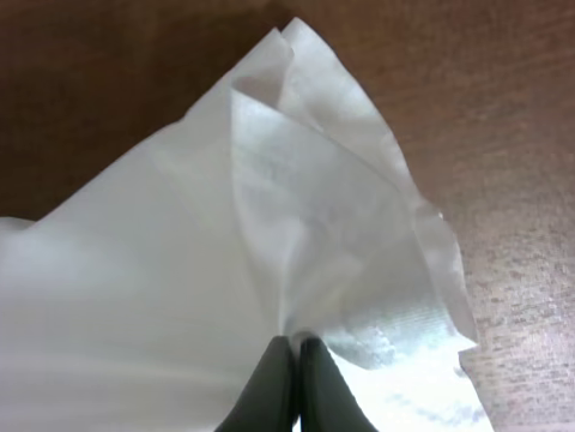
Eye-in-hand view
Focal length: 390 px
- If I drew a straight line from the point at column 484, row 285 to the point at column 26, row 101, how long would it be? Measure in cm. Digits only.
= 21.7
- What's the distance to the point at column 484, row 285 from the camera position? Measure in cm. Digits only.
= 17.4
- Estimate the true distance between the point at column 4, row 388 and the point at column 459, row 43. Measure in cm. Digits only.
= 28.5
- Which object lies further away from the lens, the point at column 141, row 157 or the point at column 459, row 43?
= point at column 141, row 157
- Is the distance from the camera to the point at column 199, row 226 smaller than the distance from the camera to the point at column 4, row 388?
= yes
- Would the point at column 483, row 191 be more than 6.7cm from the camera in this shot?
= yes
- How far apart are the point at column 483, row 191 and the point at column 199, row 226 in real space, point to point? Measure in cm. Digits only.
= 12.5
- Need depth of the point at column 26, row 101 from the camera. Measure in cm. Digits only.
= 16.7
